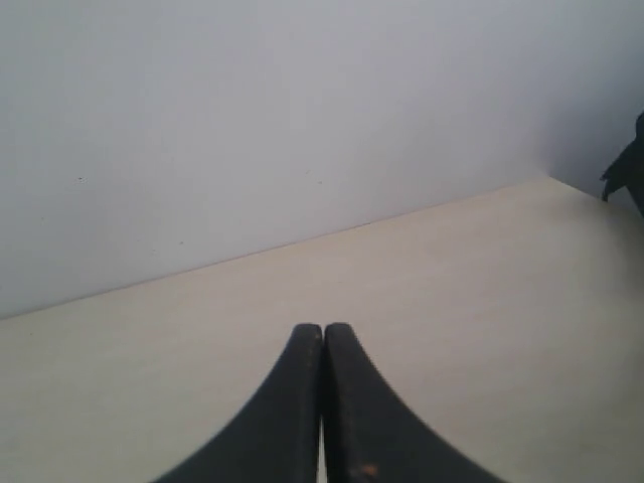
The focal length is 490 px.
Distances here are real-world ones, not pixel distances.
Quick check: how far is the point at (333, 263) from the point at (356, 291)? 0.08m
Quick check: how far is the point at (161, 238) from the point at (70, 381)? 0.23m
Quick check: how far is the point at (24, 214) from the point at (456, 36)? 0.61m
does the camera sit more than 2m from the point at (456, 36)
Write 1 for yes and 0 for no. 0
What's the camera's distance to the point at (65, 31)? 0.57m
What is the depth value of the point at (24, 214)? 0.65m
